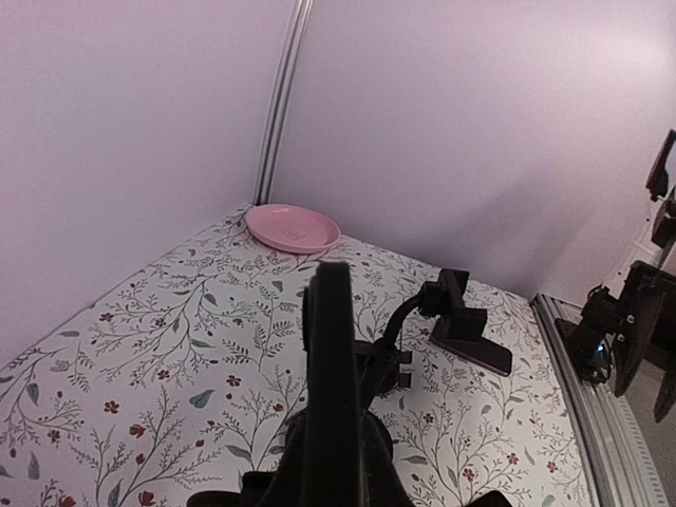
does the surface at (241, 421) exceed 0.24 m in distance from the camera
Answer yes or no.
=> yes
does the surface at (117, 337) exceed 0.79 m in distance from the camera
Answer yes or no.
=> no
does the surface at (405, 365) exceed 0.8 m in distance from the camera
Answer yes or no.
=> no
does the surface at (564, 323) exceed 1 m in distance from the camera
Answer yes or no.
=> no
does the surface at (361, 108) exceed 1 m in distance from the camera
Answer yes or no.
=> no
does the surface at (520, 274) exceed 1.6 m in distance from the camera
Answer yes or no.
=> no
